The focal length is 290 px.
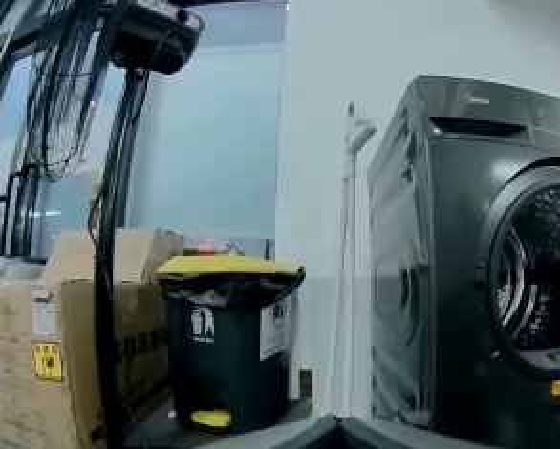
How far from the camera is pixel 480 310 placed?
0.362 meters

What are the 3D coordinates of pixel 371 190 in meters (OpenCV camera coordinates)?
(0.285, -0.114, 0.879)

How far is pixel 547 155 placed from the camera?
378 mm

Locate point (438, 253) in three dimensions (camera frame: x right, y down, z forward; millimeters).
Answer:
(235, 38, 385)

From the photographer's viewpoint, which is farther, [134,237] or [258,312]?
[134,237]

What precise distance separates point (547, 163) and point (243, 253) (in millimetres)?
1388

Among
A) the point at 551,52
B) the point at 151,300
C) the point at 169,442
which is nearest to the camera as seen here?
the point at 169,442

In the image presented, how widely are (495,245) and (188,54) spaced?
0.776 metres

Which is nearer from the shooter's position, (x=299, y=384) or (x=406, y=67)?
(x=299, y=384)

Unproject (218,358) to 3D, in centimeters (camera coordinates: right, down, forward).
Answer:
(-19.3, 39.3, 80.5)

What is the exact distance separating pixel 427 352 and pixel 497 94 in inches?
18.87

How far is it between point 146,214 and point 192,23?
124.3 centimetres

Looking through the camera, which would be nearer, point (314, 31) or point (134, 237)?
point (134, 237)

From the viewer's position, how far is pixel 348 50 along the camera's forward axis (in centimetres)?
134.2

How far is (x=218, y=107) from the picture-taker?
174.7 cm

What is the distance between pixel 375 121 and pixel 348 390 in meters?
1.124

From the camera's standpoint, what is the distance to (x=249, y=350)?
79.0 cm

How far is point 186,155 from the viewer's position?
5.604ft

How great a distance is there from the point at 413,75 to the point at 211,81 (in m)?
1.211

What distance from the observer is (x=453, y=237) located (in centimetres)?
38.6

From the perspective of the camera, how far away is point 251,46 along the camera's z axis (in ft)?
6.038

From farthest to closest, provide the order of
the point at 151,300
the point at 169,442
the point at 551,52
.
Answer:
1. the point at 551,52
2. the point at 151,300
3. the point at 169,442

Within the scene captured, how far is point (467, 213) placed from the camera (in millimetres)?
388
